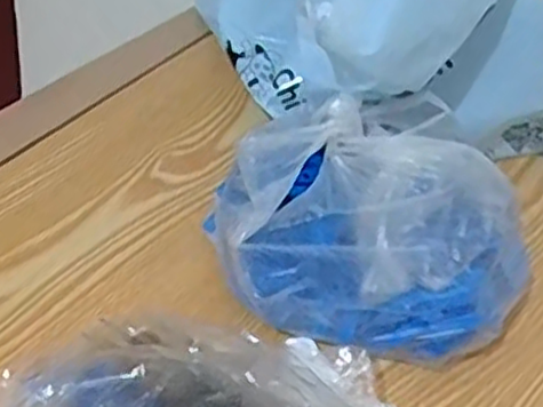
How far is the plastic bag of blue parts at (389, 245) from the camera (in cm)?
51.0
